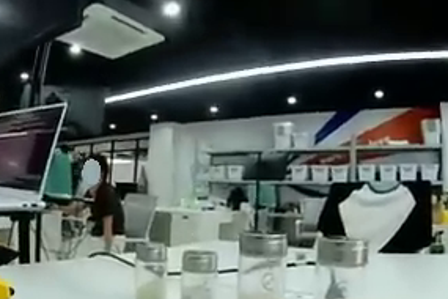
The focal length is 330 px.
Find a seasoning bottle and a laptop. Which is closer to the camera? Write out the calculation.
Seasoning bottle: at (261, 251), depth ≈ 34.7 cm
Laptop: at (21, 143), depth ≈ 74.9 cm
Compare the depths: 34.7 < 74.9
Closer to the camera: seasoning bottle
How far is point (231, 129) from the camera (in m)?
6.111
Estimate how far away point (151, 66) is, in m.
4.833
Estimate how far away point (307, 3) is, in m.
3.096
